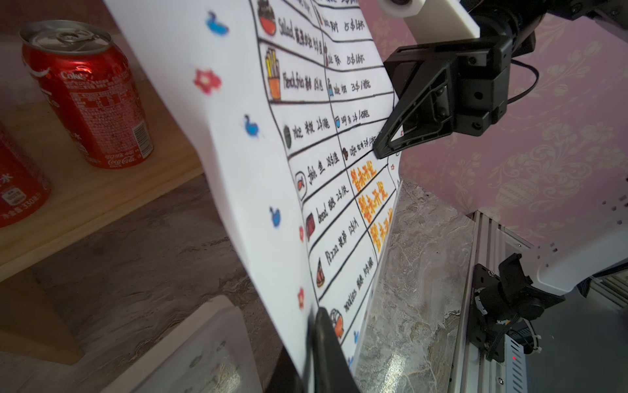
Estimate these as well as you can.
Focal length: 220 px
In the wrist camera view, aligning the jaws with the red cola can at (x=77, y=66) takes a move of 0.18 m to the left and 0.09 m up.
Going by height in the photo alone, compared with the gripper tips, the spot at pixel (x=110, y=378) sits lower.
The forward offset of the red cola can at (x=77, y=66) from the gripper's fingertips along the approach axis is 0.13 m.
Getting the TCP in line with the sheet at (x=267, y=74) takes 0.02 m to the left and 0.09 m up.
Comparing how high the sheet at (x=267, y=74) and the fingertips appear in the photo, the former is higher.
